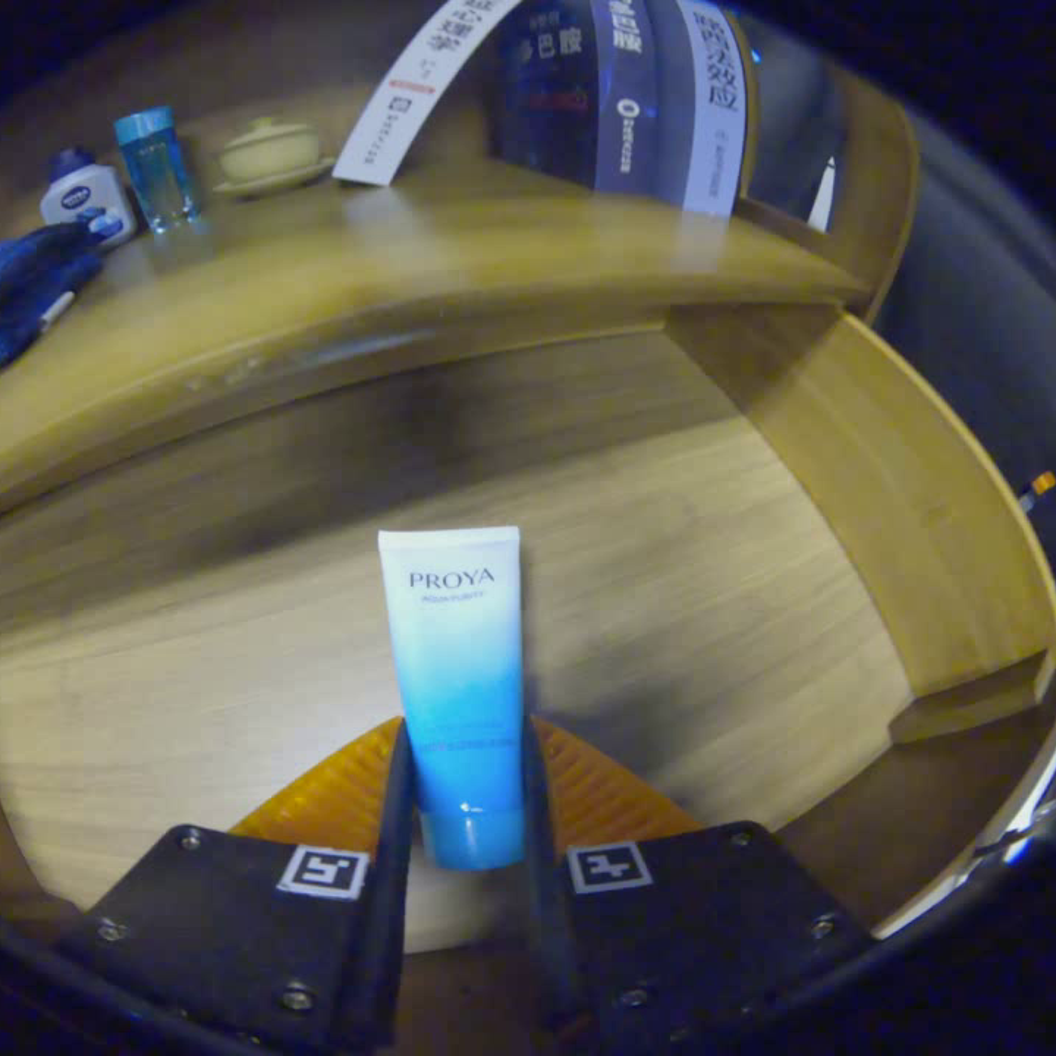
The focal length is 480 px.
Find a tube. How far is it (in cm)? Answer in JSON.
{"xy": [456, 660], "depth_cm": 12.2}
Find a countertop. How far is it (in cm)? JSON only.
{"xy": [342, 294], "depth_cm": 11.1}
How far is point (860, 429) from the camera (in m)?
0.158
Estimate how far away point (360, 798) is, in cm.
9.1
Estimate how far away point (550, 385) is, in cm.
25.5
